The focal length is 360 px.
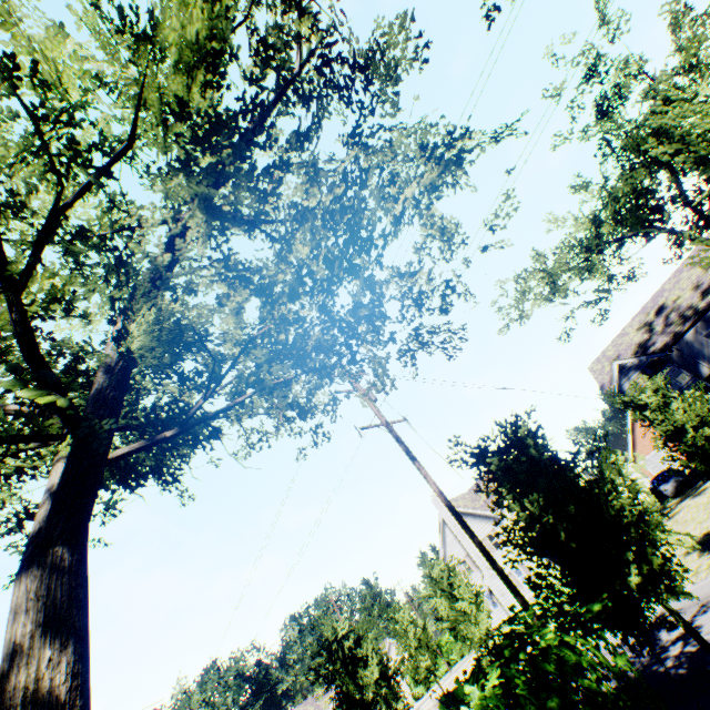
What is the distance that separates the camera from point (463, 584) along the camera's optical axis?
22.6 meters

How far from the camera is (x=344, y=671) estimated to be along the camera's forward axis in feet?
45.0

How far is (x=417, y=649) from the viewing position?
963 inches

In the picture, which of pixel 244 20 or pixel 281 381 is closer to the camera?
pixel 244 20

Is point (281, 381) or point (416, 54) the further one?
point (281, 381)

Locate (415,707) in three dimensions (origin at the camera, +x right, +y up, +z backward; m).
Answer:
(7.00, -40.77, -41.09)

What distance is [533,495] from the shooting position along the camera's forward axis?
751 centimetres

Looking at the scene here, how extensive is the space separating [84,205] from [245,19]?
12.0 ft

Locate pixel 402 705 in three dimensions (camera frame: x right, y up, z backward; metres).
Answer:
(1.64, -12.21, -12.38)

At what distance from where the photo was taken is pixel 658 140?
17.1 metres

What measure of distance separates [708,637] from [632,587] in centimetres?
742

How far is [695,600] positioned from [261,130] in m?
18.9

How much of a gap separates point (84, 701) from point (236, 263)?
3581 mm

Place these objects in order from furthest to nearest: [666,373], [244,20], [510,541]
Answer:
[666,373] > [510,541] > [244,20]

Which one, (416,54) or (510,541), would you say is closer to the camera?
(416,54)

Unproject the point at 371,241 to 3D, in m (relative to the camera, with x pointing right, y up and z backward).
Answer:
(0.17, 1.21, -3.77)

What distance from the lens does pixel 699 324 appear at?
26109 millimetres

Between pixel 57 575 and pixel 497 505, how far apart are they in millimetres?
6825

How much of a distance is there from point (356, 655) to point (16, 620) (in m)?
15.9

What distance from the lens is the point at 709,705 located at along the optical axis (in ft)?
24.5

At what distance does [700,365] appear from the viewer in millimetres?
26094

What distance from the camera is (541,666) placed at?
13.0ft

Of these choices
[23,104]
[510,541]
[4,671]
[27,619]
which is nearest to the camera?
[23,104]
